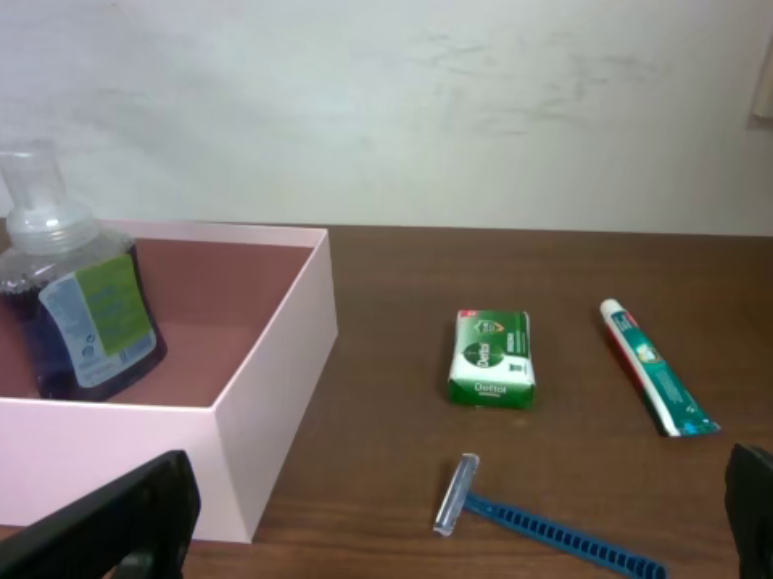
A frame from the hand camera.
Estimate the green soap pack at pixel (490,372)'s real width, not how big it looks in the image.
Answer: 0.053 m
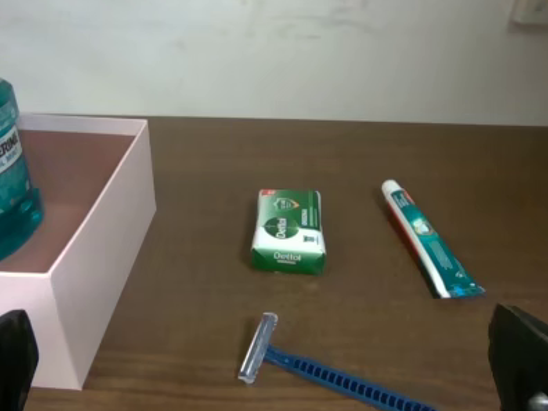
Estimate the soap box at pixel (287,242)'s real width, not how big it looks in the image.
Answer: 0.053 m
